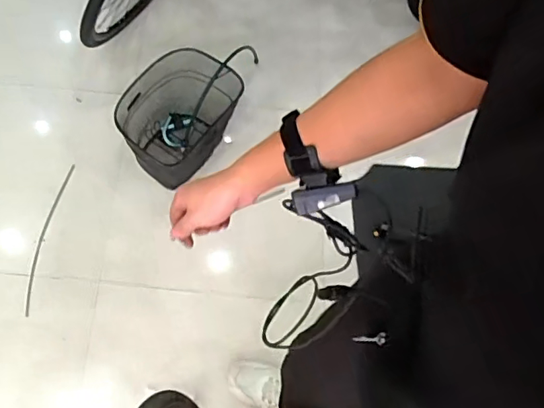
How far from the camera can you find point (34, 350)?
1259 millimetres

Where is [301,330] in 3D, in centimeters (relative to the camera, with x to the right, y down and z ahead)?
(4.1, 19.0, 80.5)

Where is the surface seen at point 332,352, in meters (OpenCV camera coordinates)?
(0.073, 0.187, 0.687)

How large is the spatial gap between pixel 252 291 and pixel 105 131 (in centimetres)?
71.0

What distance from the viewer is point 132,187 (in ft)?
4.780

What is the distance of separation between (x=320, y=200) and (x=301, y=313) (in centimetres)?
30.5

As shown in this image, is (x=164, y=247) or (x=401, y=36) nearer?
(x=164, y=247)

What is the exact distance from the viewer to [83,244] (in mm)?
1357

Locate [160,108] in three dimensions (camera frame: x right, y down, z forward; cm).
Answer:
(-33.1, -28.2, 146.2)

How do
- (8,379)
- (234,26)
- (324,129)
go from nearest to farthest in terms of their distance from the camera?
(324,129), (8,379), (234,26)

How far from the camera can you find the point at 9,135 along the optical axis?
4.773 ft

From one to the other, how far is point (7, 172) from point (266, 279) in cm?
84.6

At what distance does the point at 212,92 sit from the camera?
1460 millimetres

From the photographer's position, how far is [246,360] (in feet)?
4.337

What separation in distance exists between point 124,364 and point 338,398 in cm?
71.4

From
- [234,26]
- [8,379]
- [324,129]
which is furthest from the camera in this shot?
[234,26]

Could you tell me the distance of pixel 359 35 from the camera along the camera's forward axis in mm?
1862

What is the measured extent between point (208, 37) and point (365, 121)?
4.378ft

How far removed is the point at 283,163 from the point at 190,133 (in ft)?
3.313

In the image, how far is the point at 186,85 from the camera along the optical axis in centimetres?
145.8

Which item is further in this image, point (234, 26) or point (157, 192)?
point (234, 26)

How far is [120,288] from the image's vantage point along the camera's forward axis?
132.5 cm

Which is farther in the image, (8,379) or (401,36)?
(401,36)
